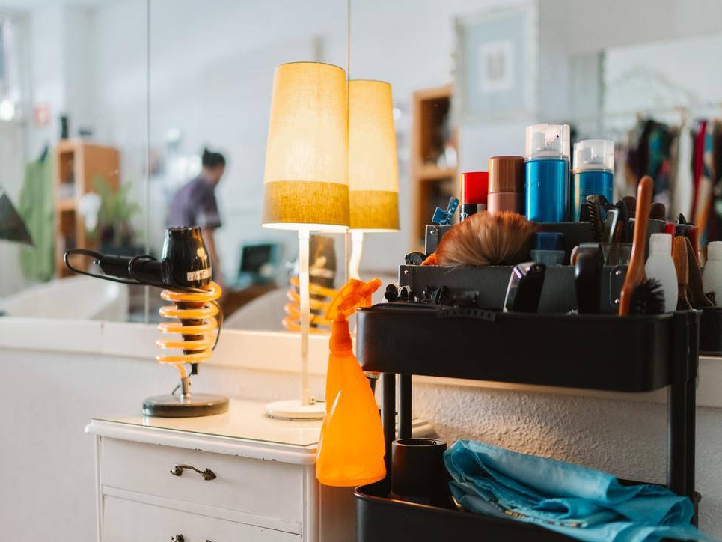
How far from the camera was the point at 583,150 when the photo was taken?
1.12 m

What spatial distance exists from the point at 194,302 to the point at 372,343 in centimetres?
53

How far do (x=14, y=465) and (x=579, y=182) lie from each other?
1.73 m

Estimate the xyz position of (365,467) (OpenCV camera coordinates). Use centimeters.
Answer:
(1, 29, 111)

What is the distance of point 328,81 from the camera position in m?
1.31

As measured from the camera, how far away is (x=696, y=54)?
201cm

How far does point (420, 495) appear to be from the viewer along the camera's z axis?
1.10 meters

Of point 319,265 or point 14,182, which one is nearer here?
point 319,265

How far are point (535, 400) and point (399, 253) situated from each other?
16.0 inches

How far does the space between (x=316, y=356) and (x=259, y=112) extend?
6.45ft

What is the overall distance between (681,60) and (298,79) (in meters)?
1.25

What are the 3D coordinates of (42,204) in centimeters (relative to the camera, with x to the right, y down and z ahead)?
(-111, -23, 260)

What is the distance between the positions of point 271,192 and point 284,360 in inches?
16.8

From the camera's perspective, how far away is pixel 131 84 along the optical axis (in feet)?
10.4

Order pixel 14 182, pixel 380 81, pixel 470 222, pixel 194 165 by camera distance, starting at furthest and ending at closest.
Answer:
pixel 194 165 > pixel 14 182 > pixel 380 81 > pixel 470 222

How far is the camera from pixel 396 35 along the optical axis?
1663 mm

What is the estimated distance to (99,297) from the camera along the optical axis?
8.10 feet

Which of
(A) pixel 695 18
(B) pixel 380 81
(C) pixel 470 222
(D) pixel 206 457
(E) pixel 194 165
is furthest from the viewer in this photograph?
(E) pixel 194 165

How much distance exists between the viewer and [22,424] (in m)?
2.06

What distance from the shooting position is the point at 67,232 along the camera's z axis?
278 centimetres

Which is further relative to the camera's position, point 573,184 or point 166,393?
point 166,393

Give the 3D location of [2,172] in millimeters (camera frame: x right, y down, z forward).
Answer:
(-1191, -327, 2479)

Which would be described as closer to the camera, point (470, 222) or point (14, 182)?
point (470, 222)
